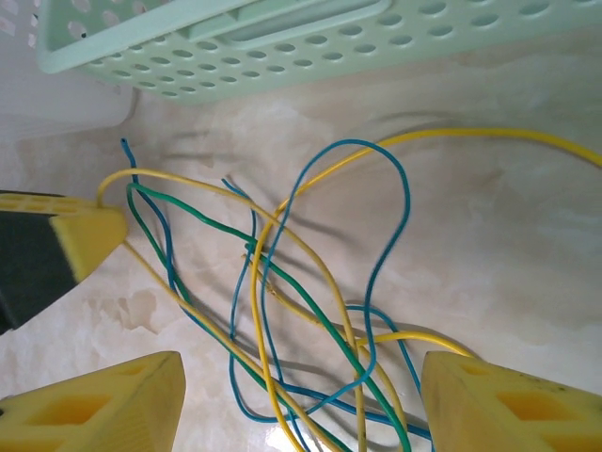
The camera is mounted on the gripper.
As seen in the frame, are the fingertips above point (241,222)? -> No.
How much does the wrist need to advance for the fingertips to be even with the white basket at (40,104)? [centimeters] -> 14.3 centimeters more.
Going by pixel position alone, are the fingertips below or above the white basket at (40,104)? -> In the picture, the fingertips are below the white basket at (40,104).
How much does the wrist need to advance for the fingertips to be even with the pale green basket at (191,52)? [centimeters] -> 10.6 centimeters more.
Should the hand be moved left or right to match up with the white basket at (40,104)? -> Looks like left.
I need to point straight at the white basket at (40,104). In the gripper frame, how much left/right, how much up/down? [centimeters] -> The sideways and vertical offset from the gripper's axis to the white basket at (40,104) is 14.3 centimeters to the left and 4.7 centimeters up.
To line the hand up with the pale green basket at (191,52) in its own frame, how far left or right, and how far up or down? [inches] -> Move 1.9 inches to the left and 2.9 inches up.
